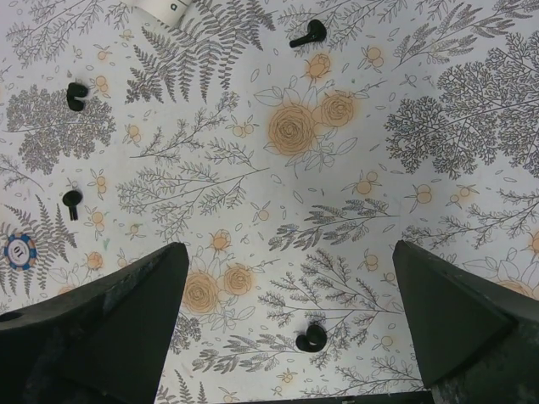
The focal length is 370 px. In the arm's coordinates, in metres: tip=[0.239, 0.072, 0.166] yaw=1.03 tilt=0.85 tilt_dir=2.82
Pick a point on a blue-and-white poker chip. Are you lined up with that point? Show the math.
Blue-and-white poker chip: pixel (19, 249)
Going straight down, the gripper lands at: (339, 215)
Gap right in the image ~ -0.335 m
Gap up in the image ~ -0.038 m
Image right, in the arm's axes = (cos(yaw), sin(yaw)) = (cos(1.03), sin(1.03)) = (0.515, 0.857)
Image up, in the arm's axes = (-sin(yaw), cos(yaw)) = (-0.857, 0.515)
Move = gap right * image right + gap up * image up = -0.335 * (0.515, 0.857) + (-0.038) * (-0.857, 0.515) = (-0.140, -0.307) m
New position = tip + move = (0.239, 0.072) + (-0.140, -0.307) = (0.099, -0.235) m
Distance to move = sqrt((-0.140)**2 + (-0.307)**2) = 0.337 m
Lined up (within 0.02 m)? 0.337 >= 0.02, so no
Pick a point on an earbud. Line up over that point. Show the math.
Earbud: pixel (317, 30)
Going straight down, the gripper lands at: (339, 215)
Gap right in the image ~ -0.016 m
Gap up in the image ~ 0.150 m
Image right, in the arm's axes = (cos(yaw), sin(yaw)) = (cos(1.03), sin(1.03)) = (0.515, 0.857)
Image up, in the arm's axes = (-sin(yaw), cos(yaw)) = (-0.857, 0.515)
Move = gap right * image right + gap up * image up = -0.016 * (0.515, 0.857) + 0.150 * (-0.857, 0.515) = (-0.137, 0.064) m
New position = tip + move = (0.239, 0.072) + (-0.137, 0.064) = (0.102, 0.136) m
Distance to move = sqrt((-0.137)**2 + 0.064**2) = 0.151 m
Lined up before the move (within 0.02 m)? 0.151 >= 0.02, so no
